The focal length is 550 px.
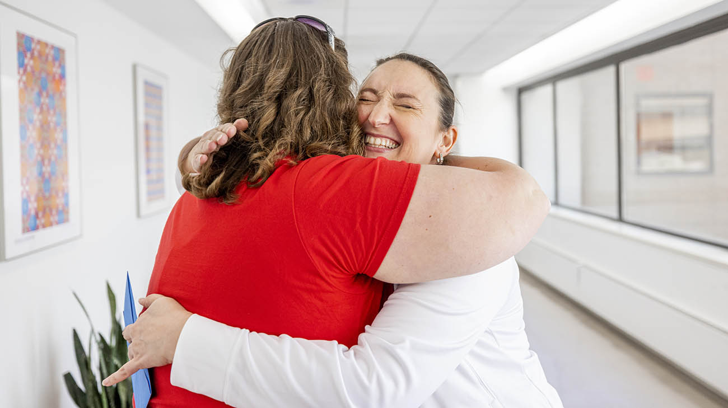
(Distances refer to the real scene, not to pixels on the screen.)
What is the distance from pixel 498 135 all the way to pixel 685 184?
3.58m

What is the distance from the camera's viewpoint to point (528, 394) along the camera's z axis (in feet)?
3.58

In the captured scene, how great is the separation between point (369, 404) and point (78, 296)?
8.84 ft

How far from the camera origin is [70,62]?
2.95m

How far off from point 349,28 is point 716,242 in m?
3.66

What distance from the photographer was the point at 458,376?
3.43ft

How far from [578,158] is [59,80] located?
6414mm

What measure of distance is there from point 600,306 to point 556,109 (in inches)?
136

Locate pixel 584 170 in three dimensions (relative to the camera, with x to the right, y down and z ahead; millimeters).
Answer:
(2933, -447, 7289)

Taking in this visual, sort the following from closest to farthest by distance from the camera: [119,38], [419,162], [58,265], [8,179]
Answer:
[419,162]
[8,179]
[58,265]
[119,38]

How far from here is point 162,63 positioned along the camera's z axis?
4.76 m

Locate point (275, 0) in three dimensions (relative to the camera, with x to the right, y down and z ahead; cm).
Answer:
(-68, -157, 421)

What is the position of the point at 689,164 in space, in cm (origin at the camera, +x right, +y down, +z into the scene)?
(334, -41, 563)

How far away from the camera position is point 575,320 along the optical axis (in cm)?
531

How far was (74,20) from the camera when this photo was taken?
3061 mm

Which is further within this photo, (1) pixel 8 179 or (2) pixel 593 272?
(2) pixel 593 272

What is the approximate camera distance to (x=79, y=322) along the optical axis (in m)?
3.08

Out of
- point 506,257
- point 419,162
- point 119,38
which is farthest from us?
point 119,38

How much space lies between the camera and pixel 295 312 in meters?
0.90

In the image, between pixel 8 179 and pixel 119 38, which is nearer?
pixel 8 179

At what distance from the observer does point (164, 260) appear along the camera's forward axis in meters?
1.00

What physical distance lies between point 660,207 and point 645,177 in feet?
1.20

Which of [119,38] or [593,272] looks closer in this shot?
[119,38]
